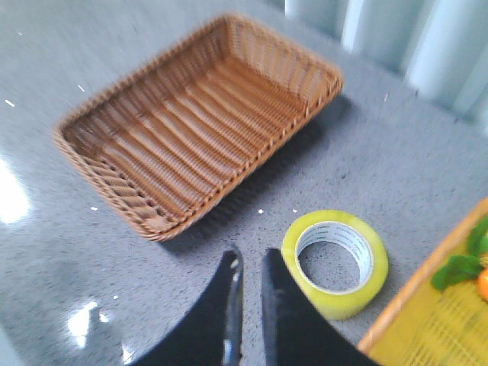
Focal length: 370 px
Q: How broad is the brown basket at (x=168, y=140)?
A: 32.6 cm.
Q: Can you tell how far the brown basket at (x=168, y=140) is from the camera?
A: 53.4 cm.
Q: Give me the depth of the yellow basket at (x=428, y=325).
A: 7.1 cm.
